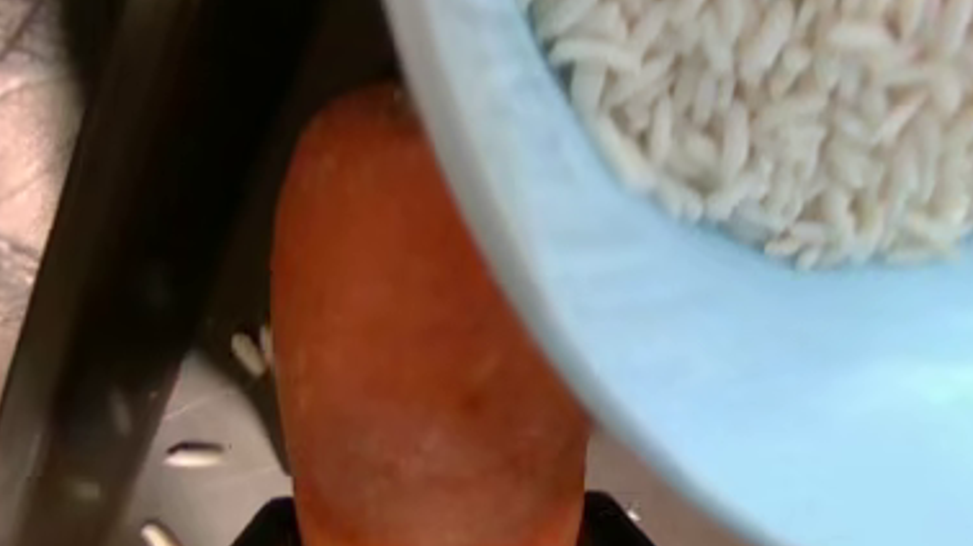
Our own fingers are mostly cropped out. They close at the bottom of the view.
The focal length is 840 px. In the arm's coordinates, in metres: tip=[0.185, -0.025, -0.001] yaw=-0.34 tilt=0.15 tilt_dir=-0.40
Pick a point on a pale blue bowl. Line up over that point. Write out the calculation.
Pale blue bowl: pixel (963, 428)
Spot straight below the gripper: (433, 536)
Offset right in the image ≈ 0.041 m
Offset up in the image ≈ 0.028 m
Image right, in the arm's axes = (cos(yaw), sin(yaw)) = (cos(-0.34), sin(-0.34)) = (0.943, -0.333)
Image up, in the arm's axes = (-sin(yaw), cos(yaw)) = (0.333, 0.943)
Move = offset right × image right + offset up × image up = 0.041 × (0.943, -0.333) + 0.028 × (0.333, 0.943) = (0.048, 0.013) m
Target = tip + move = (0.185, -0.025) + (0.048, 0.013) = (0.233, -0.012) m
Distance to move = √(0.048² + 0.013²) = 0.050 m
Lined up before moving (within 0.02 m)? 0.050 ≥ 0.02, so no
